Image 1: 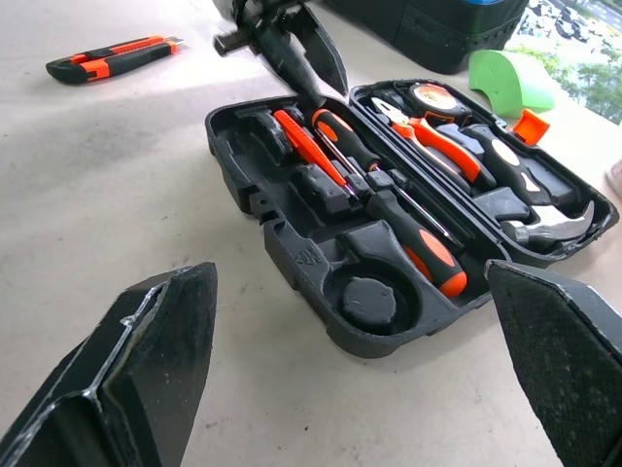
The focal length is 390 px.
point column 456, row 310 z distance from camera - 22 centimetres
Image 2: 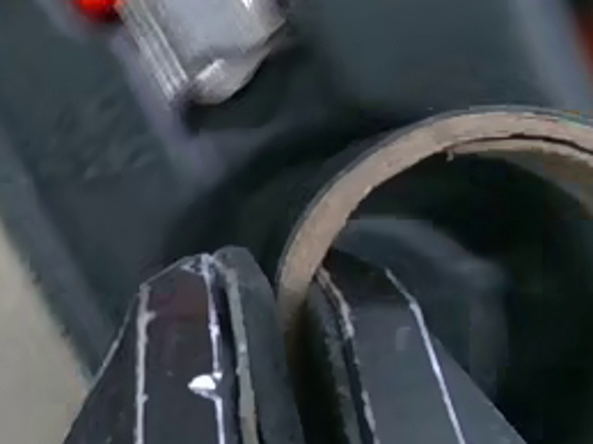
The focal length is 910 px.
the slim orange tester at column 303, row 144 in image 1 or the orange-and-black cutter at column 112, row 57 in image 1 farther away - the orange-and-black cutter
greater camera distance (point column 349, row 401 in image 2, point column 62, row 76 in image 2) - point column 62, row 76 in image 2
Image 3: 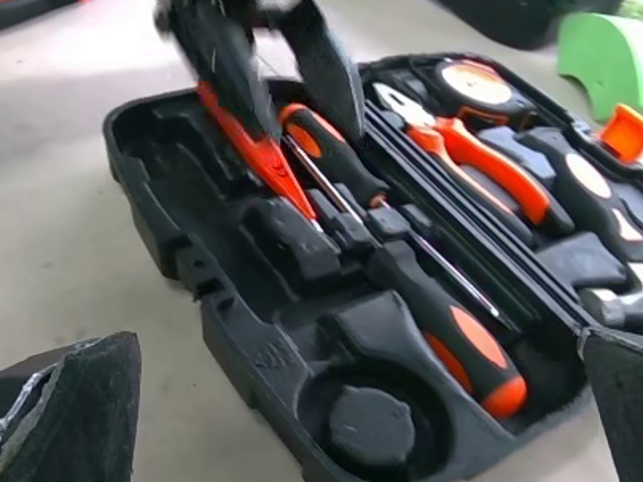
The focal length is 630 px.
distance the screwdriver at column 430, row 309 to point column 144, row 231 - 13 centimetres
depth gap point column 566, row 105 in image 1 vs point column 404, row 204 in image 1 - 18 centimetres
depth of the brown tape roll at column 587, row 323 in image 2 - 11 centimetres
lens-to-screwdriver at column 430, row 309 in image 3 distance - 27 centimetres
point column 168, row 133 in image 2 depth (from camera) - 12 centimetres
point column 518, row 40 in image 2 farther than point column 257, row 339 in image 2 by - 5 centimetres
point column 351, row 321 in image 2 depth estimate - 8 centimetres
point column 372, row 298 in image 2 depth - 8 centimetres
